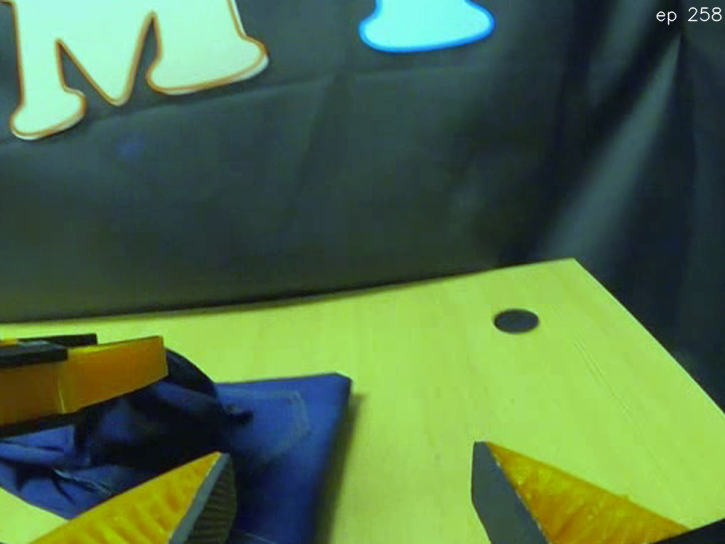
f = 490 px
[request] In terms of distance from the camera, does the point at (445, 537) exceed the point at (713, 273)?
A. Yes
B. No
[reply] B
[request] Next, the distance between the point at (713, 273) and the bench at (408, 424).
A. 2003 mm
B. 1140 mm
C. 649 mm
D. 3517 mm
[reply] C
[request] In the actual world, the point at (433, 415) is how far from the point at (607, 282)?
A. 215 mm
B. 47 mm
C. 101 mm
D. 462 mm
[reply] D
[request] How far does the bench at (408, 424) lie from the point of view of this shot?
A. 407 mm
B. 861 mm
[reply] A
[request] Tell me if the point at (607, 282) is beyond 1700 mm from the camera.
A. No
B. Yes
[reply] A
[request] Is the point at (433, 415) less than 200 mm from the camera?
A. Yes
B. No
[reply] B
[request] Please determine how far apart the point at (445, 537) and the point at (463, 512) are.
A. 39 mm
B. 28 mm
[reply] B
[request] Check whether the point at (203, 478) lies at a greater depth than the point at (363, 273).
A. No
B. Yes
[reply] A
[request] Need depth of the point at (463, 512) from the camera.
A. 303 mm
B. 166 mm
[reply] A
